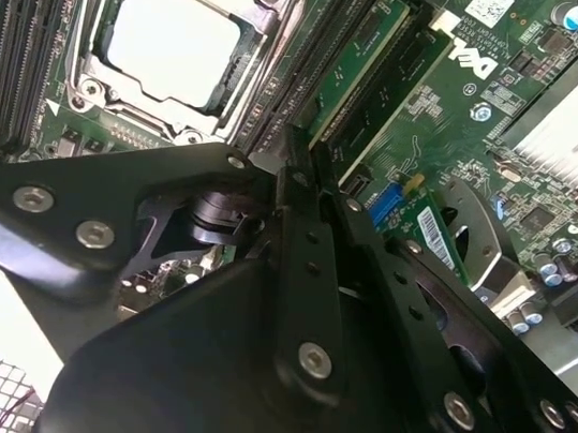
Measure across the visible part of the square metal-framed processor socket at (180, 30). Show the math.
Physical size ≈ 7.8 cm
Opposite edges: (82, 10), (282, 52)
Size in pixels = √((282 - 82)² + (52 - 10)²) = 204 px
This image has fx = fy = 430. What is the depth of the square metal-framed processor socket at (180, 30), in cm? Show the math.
Depth = focal length × physical size / size in pixels = 430 × 7.8 / 204 = 16.4 cm
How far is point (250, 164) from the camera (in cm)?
12.4
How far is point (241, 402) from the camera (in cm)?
6.1
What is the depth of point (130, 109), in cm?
18.0
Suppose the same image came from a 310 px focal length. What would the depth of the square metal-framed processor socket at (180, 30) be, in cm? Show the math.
Depth = focal length × physical size / size in pixels = 310 × 7.8 / 204 = 11.9 cm
